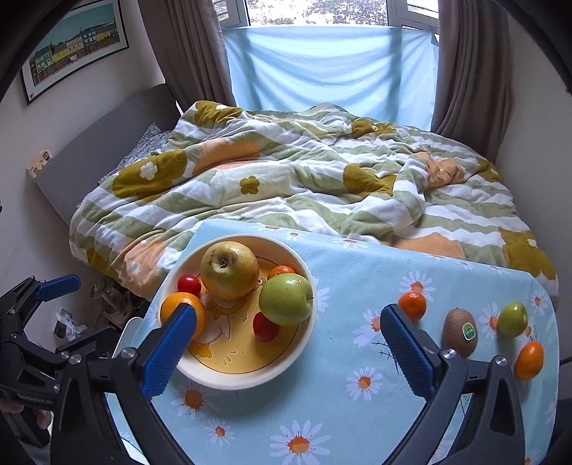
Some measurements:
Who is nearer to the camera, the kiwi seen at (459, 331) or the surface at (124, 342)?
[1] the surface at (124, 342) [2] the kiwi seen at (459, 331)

[2]

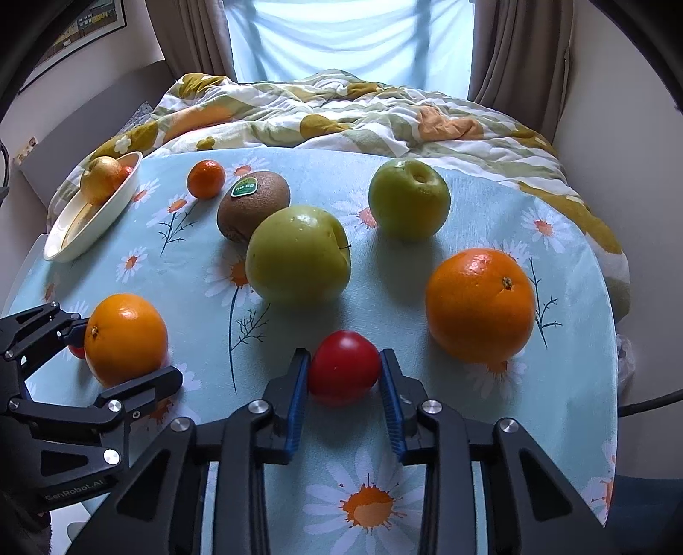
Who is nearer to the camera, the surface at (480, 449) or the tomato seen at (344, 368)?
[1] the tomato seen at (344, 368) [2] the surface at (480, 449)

[2]

